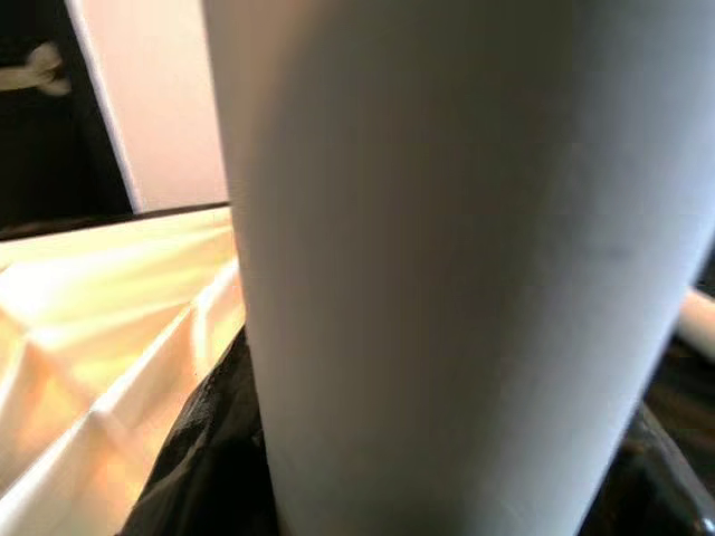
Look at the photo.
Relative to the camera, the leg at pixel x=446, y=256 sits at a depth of 5 cm.
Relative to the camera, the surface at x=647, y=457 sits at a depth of 6 cm.
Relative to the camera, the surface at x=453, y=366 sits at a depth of 5 cm.
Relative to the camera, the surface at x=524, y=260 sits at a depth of 5 cm.
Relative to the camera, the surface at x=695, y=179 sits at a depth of 5 cm.
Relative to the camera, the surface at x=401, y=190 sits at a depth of 4 cm.
